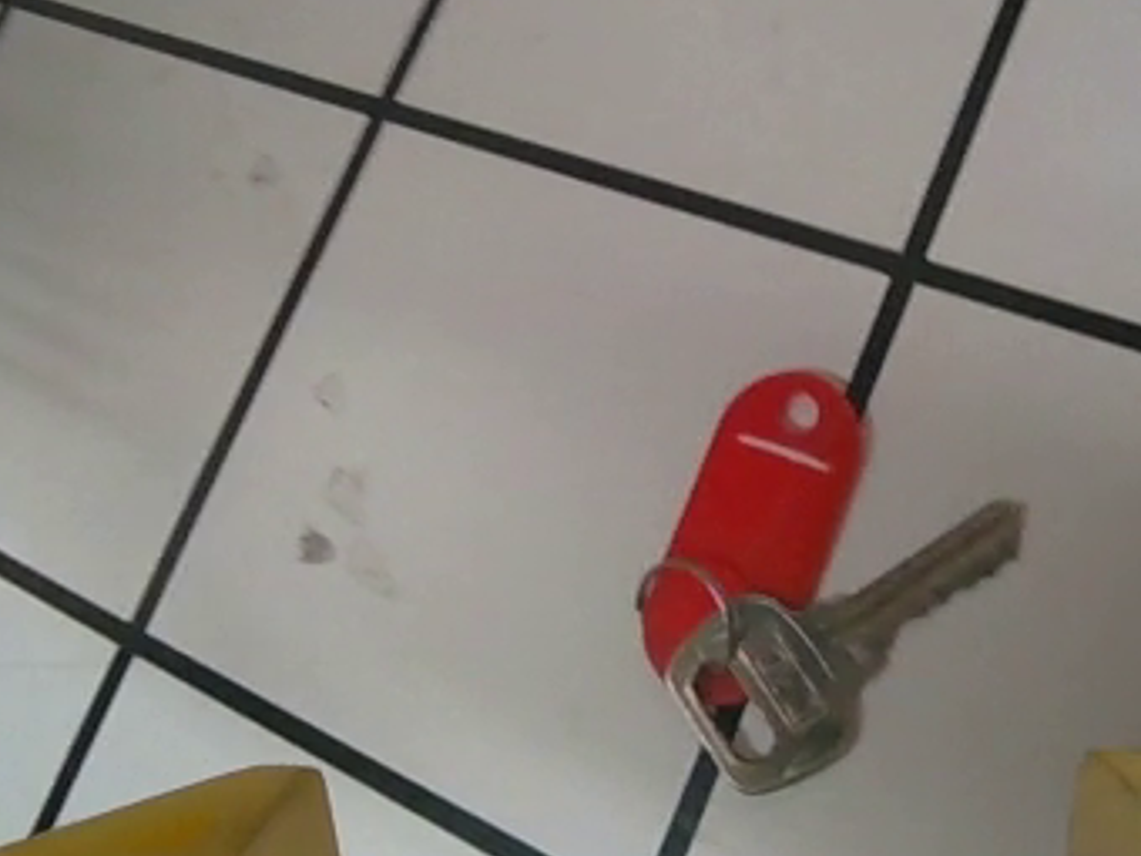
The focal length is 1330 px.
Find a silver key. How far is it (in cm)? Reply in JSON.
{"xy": [800, 666], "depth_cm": 18.3}
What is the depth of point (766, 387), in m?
0.20
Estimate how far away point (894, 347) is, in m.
0.19
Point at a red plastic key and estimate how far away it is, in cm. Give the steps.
Location: (786, 454)
Edge pixels: (690, 500), (828, 563)
Size in the image = sqrt((828 - 690)**2 + (563 - 500)**2) = 152 px
Physical size ~ 2.2 cm
Distance from the camera = focal length * physical size / size in the image = 1330 * 2.2 / 152 = 19.3 cm
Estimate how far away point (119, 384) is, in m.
0.24
